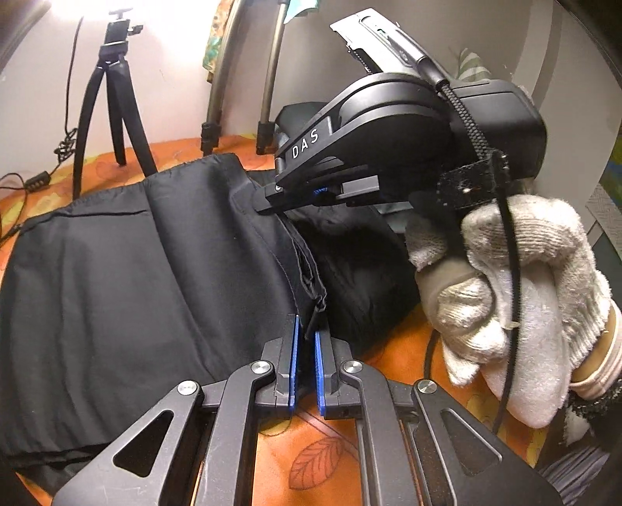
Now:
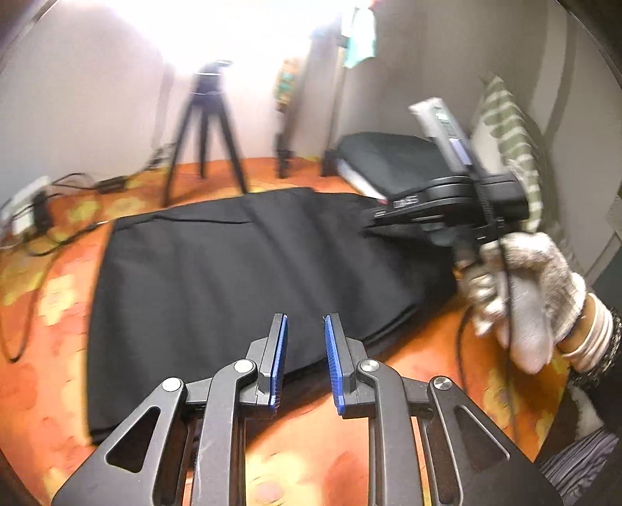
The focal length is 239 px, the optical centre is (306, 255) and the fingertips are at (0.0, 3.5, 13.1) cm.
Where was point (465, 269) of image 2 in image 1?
[428, 269]
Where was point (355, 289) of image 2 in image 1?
[266, 297]
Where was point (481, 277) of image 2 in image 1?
[463, 283]
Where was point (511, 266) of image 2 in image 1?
[523, 258]
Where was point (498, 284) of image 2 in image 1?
[499, 294]
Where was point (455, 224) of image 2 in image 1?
[405, 193]
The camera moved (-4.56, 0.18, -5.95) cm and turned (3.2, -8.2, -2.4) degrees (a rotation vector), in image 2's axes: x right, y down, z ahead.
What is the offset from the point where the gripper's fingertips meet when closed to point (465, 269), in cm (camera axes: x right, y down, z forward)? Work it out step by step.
Same point in image 1: (428, 269)
Lens distortion: too large to triangulate
Depth ≈ 16.4 cm
Right of the camera ≈ 13.1 cm
Down from the camera ≈ 1.1 cm
Offset = (right, down, depth) - fingertips = (13.1, 1.1, 16.4) - (0.0, 3.5, 13.1) = (13.1, -2.4, 3.3) cm
Is that point where the fingertips would close? no
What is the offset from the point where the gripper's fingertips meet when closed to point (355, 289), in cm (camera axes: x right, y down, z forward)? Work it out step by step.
Same point in image 1: (266, 297)
Lens distortion: small
With the camera's turn undone = (266, 297) rotated by (-3.2, 8.2, 2.4) degrees = (298, 309)
Shift in x = 298 - 355 = -57 px
Pixels from centre = 298 - 306 = -8 px
Depth = (focal length * move right - pixels from centre * move ahead) / shift = (239 * (-4.56) - (-8) * (-5.95)) / (-57) = (-1089.84 - 47.6) / (-57) = -1137.44 / (-57) = 20.0 cm
Right of the camera = (x - centre x) * depth / focal length = (355 - 306) * 20.0 / 239 = 4.1 cm
Down from the camera = (y - centre y) * depth / focal length = (289 - 255) * 20.0 / 239 = 2.8 cm
Offset = (right, down, depth) - fingertips = (4.1, 2.8, 20.0) - (0.0, 3.5, 13.1) = (4.1, -0.7, 6.9) cm
Is that point where the fingertips would close? no
